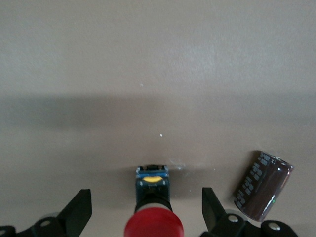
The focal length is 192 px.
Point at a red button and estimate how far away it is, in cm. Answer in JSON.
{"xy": [154, 225], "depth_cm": 11.9}
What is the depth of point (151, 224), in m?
0.119
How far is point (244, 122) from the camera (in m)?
0.191
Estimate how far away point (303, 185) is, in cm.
20.9
